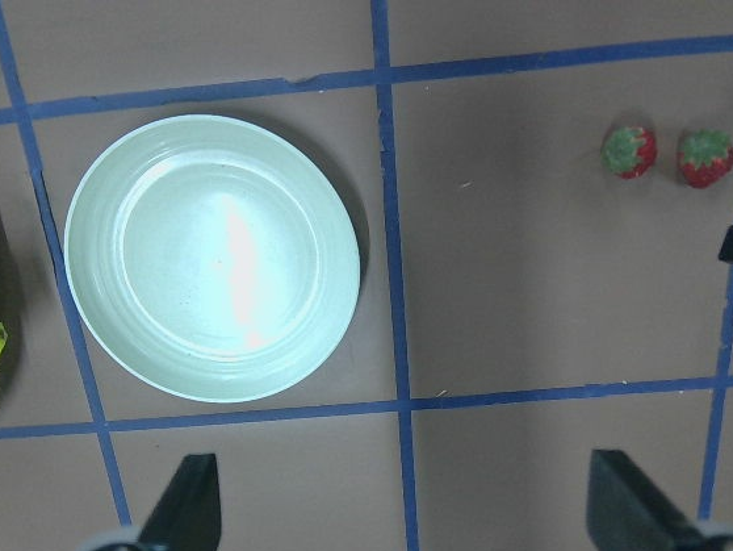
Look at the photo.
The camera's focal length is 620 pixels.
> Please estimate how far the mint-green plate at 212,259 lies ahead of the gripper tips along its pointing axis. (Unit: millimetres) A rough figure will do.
275 millimeters.
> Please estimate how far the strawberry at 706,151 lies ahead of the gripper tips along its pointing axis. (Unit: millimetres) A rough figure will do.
246 millimeters.
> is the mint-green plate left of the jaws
Yes.
